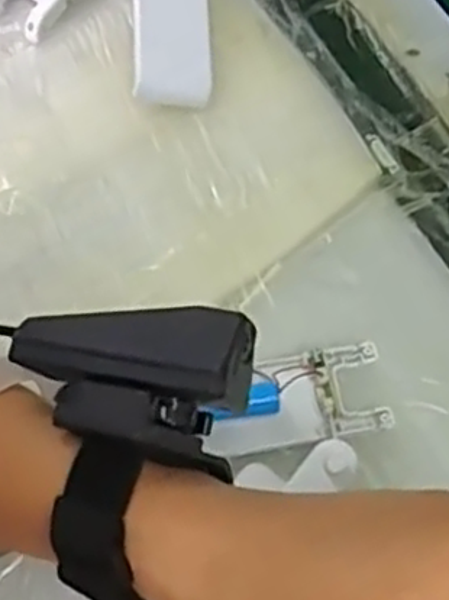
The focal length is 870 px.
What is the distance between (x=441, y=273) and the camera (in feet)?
1.376

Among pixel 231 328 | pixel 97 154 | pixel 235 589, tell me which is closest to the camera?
pixel 235 589

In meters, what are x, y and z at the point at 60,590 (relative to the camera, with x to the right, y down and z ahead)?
(-0.068, 0.120, 0.361)

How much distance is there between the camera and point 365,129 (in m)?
0.440

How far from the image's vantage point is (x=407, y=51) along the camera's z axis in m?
0.463

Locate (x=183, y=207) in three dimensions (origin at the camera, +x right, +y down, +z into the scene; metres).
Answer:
(-0.020, -0.044, 0.412)

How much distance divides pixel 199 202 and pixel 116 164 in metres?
0.044

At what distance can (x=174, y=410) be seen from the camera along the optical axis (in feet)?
0.817

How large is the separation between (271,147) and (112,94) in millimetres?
82

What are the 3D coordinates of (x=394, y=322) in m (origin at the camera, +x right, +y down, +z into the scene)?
(0.078, 0.010, 0.408)

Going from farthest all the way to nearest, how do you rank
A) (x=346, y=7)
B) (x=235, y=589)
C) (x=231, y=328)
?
(x=346, y=7) → (x=231, y=328) → (x=235, y=589)

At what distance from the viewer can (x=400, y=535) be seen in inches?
9.18

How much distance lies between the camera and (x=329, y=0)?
1.536 feet

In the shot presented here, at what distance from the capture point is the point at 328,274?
0.410 meters

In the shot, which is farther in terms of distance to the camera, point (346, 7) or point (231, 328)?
point (346, 7)

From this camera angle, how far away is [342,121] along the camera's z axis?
43.9cm

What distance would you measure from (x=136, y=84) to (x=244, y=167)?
66 millimetres

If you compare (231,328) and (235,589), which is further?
(231,328)

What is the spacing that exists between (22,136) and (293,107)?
0.444ft

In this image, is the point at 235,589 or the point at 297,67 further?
the point at 297,67

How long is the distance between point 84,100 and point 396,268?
0.559 feet

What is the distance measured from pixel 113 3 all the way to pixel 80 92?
0.063 meters

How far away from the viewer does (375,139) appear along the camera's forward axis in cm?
43.7
